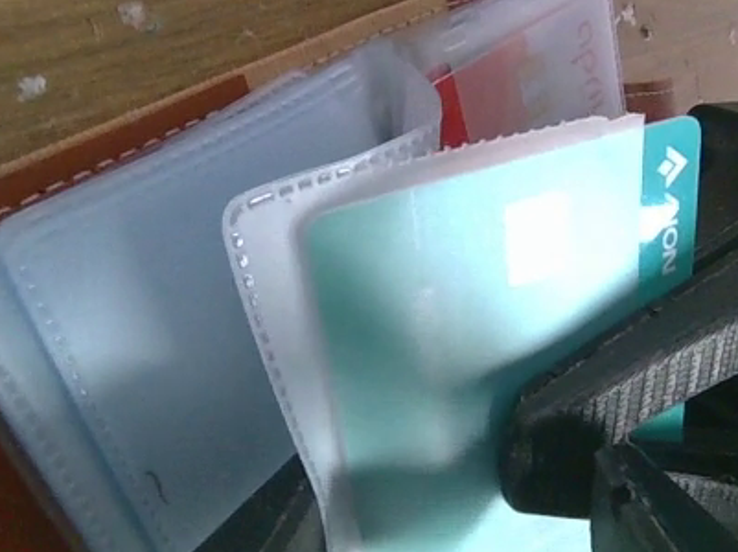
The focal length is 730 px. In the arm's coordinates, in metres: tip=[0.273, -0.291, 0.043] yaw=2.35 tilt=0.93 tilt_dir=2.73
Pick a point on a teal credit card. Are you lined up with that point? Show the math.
Teal credit card: at (455, 284)
Going straight down, the gripper lands at: (468, 491)
Error right in the image ≈ -0.007 m
Error up in the image ≈ 0.030 m
Image right, in the arm's axes = (cos(yaw), sin(yaw)) = (cos(2.35), sin(2.35)) = (-0.703, 0.711)
Image up, in the arm's axes = (-sin(yaw), cos(yaw)) = (-0.711, -0.703)
Move = error right * image right + error up * image up = -0.007 * (-0.703, 0.711) + 0.030 * (-0.711, -0.703) = (-0.016, -0.026) m
Goal = tip + move = (0.273, -0.291) + (-0.016, -0.026) = (0.257, -0.317) m
Length of the move = sqrt((-0.016)^2 + (-0.026)^2) = 0.031 m
Lined up (within 0.02 m)? 0.031 >= 0.02, so no
